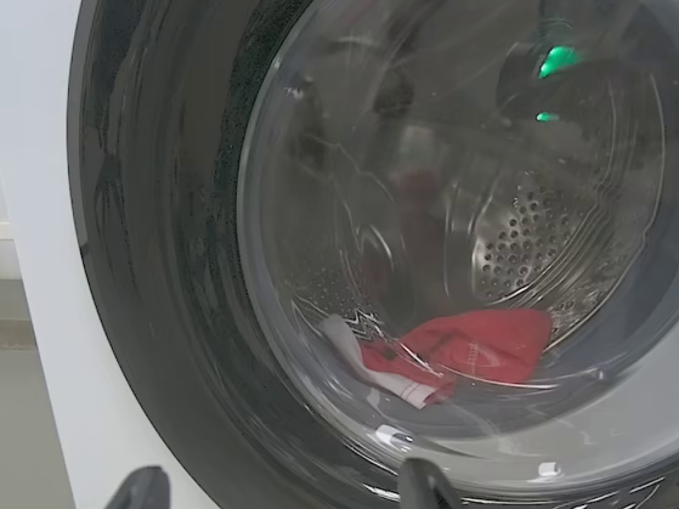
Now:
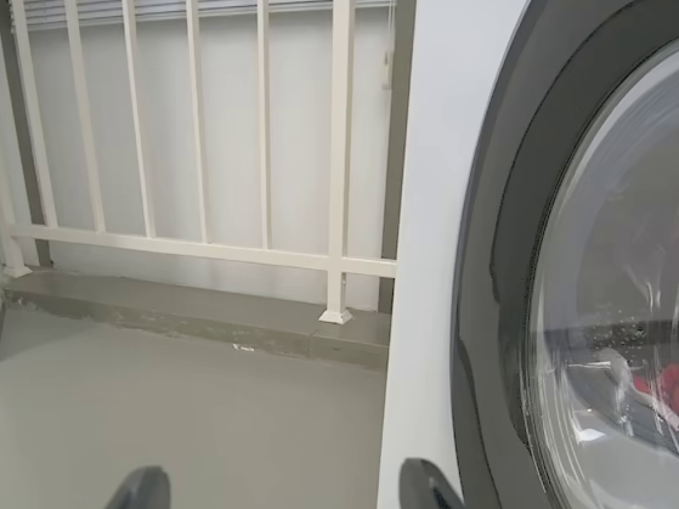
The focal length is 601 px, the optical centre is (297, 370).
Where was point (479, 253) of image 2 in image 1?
[108, 216]
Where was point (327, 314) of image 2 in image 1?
hidden
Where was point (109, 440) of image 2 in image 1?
out of view
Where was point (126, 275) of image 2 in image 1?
out of view
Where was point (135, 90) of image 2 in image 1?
out of view
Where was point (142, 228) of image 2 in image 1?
out of view
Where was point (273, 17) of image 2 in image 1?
out of view
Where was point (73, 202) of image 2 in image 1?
out of view
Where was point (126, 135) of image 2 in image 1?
out of view
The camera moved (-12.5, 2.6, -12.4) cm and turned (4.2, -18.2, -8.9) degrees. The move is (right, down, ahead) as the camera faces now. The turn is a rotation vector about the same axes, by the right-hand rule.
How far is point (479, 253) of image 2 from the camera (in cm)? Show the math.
Match in image 1: (108, 216)
Lens distortion: small
Corrected for the turn = (108, 216) rotated by (-4.2, 18.2, 8.9) degrees = (327, 256)
Shift in x = 327 - 479 = -152 px
Pixels from centre = 327 - 297 = 30 px
Depth = (focal length × move right - pixels from centre × move ahead) / shift = (601 × (-12.5) - 30 × (-12.4)) / (-152) = (-7512.5 - (-372)) / (-152) = -7140.5 / (-152) = 47.0 cm
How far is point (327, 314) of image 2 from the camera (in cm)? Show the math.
Match in image 1: hidden, so can't triangulate
Depth ≈ 138.2 cm
